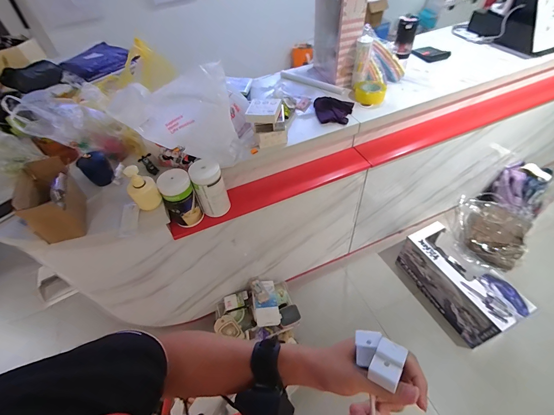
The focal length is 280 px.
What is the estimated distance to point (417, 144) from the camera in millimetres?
1267

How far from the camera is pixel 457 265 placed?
150.2cm

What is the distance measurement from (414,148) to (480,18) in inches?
45.02

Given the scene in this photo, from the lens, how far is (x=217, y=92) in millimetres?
809

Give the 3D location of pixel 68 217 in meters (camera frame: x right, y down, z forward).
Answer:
(-0.507, 0.024, 0.684)

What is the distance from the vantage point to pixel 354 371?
297 mm

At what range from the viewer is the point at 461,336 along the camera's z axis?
1456 millimetres

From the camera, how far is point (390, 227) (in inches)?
67.13

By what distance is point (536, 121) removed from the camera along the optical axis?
65.79 inches

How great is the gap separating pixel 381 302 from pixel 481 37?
1.629 meters

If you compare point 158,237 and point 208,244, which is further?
point 208,244

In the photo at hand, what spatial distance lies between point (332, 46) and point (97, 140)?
105.7 cm

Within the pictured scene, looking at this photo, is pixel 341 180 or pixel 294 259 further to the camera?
pixel 294 259

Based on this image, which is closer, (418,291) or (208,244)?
(208,244)

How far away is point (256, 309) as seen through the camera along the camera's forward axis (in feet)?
4.138

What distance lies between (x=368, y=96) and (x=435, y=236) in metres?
0.957

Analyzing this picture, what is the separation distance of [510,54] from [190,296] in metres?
2.023

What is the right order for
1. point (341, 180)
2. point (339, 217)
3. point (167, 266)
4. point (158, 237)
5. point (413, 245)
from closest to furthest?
point (158, 237), point (167, 266), point (341, 180), point (339, 217), point (413, 245)

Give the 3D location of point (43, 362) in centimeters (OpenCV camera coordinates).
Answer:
(-20.3, 13.5, 24.5)

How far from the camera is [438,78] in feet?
4.410

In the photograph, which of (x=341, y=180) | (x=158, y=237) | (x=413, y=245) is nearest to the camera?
(x=158, y=237)

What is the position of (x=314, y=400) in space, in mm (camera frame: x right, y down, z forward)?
(157, 808, 1178)

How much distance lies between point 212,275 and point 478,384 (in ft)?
4.037
